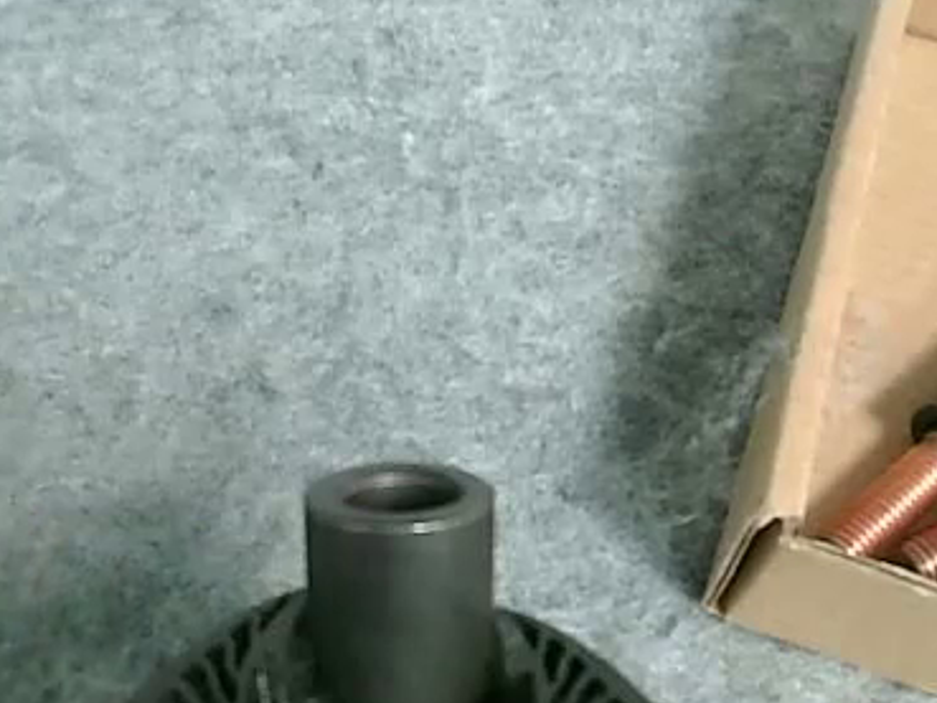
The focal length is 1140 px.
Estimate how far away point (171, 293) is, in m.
0.209
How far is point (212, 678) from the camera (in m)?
0.108
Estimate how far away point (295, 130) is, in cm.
23.0
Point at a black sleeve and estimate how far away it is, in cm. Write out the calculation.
Location: (397, 617)
Opposite edges: (311, 661), (499, 655)
Size in the image = √((499 - 311)² + (661 - 655)²) = 188 px
Physical size ≈ 1.9 cm
Depth = focal length × physical size / size in the image = 1140 × 1.9 / 188 = 11.5 cm
